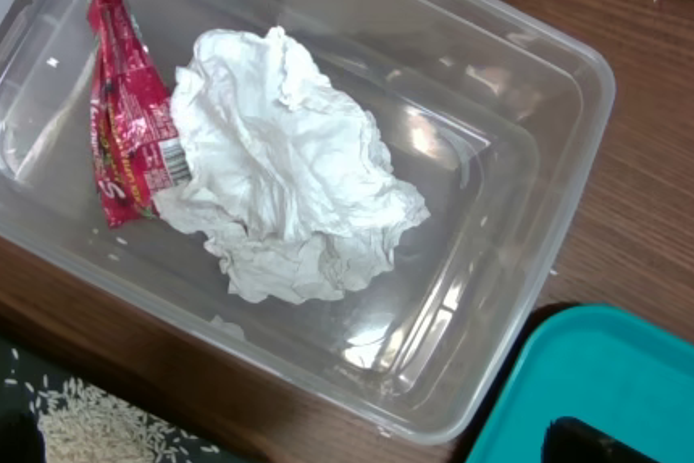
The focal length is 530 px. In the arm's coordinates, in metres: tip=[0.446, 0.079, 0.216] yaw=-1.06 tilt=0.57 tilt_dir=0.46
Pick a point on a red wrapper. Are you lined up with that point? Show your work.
Red wrapper: pixel (136, 145)
Where the gripper would land: (279, 367)
Offset right in the picture ≈ -0.082 m
Offset up in the picture ≈ 0.117 m
Picture right, in the arm's axes = (cos(yaw), sin(yaw)) = (cos(-1.06), sin(-1.06)) = (0.489, -0.872)
Picture up, in the arm's axes = (-sin(yaw), cos(yaw)) = (0.872, 0.489)
Move = offset right × picture right + offset up × picture up = -0.082 × (0.489, -0.872) + 0.117 × (0.872, 0.489) = (0.062, 0.129) m
Target = tip + move = (0.446, 0.079) + (0.062, 0.129) = (0.508, 0.208) m
Length of the move = √(0.062² + 0.129²) = 0.143 m
Lined up (within 0.02 m)? 0.143 ≥ 0.02, so no
